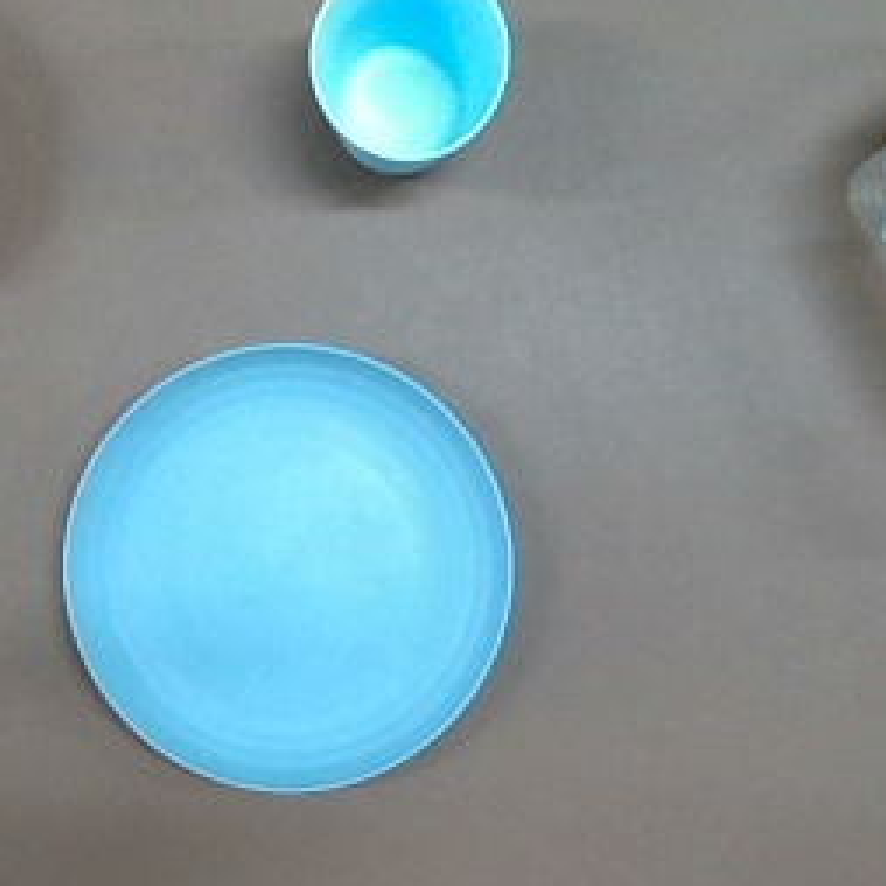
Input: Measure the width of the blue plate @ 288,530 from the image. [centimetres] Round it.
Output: 20 cm
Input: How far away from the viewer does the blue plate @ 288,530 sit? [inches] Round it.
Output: 24 in
